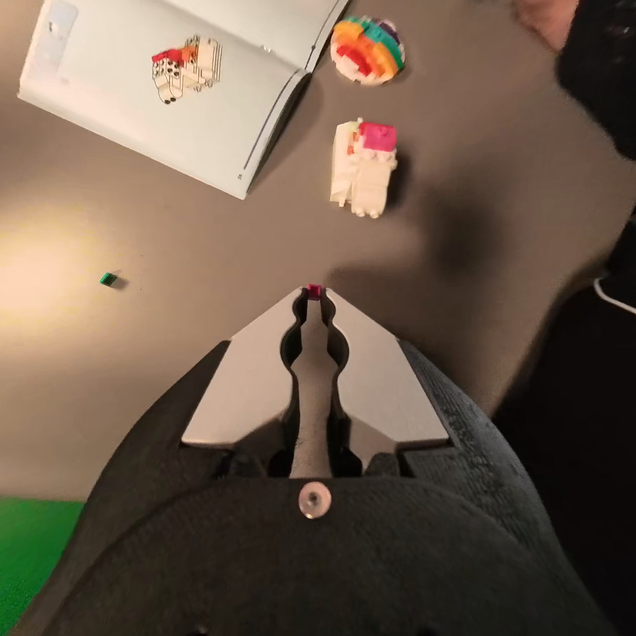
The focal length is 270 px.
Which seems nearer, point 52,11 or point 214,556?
point 214,556

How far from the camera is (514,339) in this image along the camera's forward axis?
0.660ft

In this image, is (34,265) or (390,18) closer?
(34,265)

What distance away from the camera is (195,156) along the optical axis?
190 mm

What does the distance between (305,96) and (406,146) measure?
0.090 m

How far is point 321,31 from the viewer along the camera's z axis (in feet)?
0.714

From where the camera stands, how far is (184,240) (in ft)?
0.604

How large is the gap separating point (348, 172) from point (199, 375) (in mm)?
164

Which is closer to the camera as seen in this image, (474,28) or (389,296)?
(389,296)

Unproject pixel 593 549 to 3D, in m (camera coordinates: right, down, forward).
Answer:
(0.143, 0.120, 0.138)

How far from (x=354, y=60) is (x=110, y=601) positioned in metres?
0.310

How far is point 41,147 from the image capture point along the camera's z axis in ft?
0.598

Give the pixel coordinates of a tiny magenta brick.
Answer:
(314, 291)

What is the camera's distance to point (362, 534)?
0.046 m

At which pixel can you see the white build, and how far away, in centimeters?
(364, 165), 14.1 centimeters

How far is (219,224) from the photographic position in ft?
0.619

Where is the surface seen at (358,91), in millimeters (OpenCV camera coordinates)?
(34, -187, 220)

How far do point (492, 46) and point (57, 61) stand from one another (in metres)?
0.351

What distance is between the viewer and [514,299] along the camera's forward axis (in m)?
0.206
